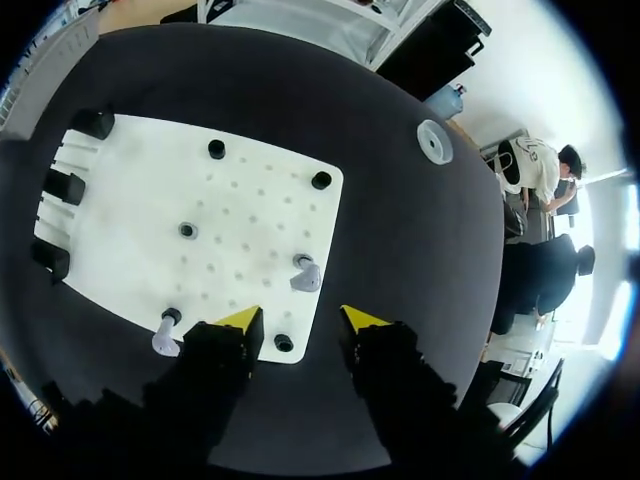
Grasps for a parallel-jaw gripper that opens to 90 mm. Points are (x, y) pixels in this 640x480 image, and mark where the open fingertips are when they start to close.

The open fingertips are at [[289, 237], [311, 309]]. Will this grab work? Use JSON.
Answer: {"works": true}

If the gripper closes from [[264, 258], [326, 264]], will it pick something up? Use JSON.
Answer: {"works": false, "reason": "blocked"}

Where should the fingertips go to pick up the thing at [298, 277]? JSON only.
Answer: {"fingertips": [[266, 260], [327, 286]]}

